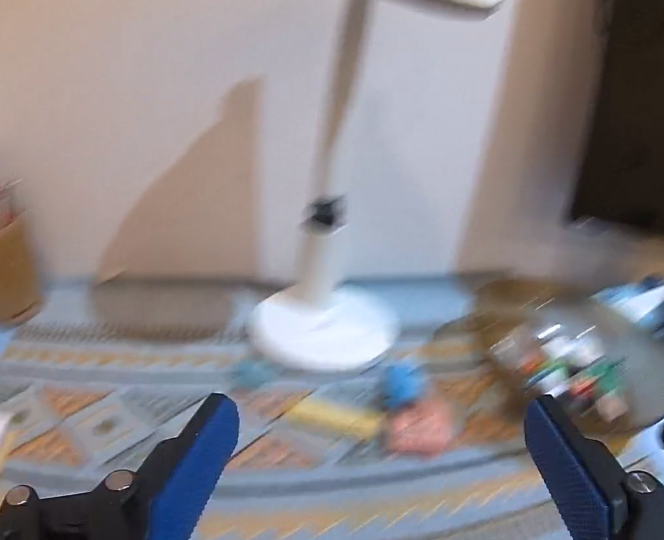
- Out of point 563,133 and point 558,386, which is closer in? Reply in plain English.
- Point 558,386 sits closer.
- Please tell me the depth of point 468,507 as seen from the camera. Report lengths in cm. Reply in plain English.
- It's 25.6 cm away.
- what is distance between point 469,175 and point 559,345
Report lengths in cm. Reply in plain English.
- About 24.9 cm.
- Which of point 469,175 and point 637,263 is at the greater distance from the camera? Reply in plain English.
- Point 637,263.
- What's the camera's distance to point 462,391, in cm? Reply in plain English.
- Roughly 38.1 cm.
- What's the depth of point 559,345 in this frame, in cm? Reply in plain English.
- Roughly 41.8 cm.
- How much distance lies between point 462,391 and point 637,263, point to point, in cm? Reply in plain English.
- About 55.4 cm.
